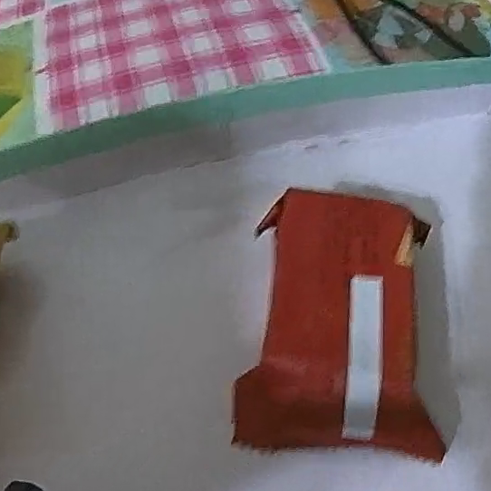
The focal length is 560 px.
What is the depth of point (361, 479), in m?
0.157
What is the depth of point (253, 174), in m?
0.205
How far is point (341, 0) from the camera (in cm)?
24.2
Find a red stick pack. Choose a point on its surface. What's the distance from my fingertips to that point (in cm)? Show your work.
Where the fingertips would meet: at (281, 476), depth ≈ 12.9 cm
Red stick pack: at (340, 353), depth ≈ 14.6 cm
Ahead = object depth - fingertip depth = 14.6 - 12.9 = 1.7 cm
Right of the fingertips ≈ 1.6 cm
Down from the fingertips ≈ -2.8 cm
Straight-line distance = √(ahead² + right² + down²) = √(1.7² + 1.6² + (-2.8)²) = 3.6 cm
